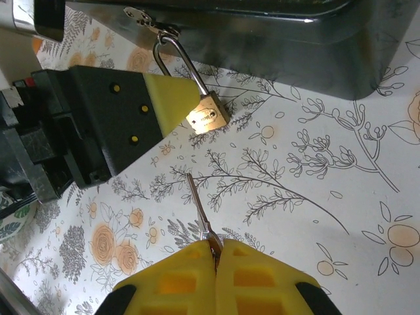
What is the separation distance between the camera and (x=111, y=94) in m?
0.131

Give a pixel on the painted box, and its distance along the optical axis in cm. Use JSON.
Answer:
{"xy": [295, 33], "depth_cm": 9.2}

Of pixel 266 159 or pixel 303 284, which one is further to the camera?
pixel 266 159

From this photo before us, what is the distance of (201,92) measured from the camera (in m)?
0.181

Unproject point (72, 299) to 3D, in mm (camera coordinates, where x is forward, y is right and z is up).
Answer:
(279, -154, -157)

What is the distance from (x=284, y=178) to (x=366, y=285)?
70 mm

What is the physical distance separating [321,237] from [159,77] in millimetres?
131

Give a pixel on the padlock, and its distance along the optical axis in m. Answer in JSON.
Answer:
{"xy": [207, 114], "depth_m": 0.184}

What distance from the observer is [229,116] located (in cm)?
19.5

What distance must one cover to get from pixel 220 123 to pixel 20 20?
127mm

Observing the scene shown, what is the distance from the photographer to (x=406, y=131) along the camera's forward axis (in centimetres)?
13.1

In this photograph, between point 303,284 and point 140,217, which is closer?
point 303,284

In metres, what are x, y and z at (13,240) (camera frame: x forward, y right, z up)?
(0.389, -0.304, -0.128)

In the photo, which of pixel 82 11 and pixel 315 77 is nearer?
pixel 315 77

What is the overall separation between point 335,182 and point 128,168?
0.188 metres

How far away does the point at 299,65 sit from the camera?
0.414ft

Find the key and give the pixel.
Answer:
(200,207)

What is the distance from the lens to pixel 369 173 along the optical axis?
13.8 centimetres

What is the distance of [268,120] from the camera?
0.176 metres

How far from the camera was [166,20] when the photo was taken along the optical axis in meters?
0.138
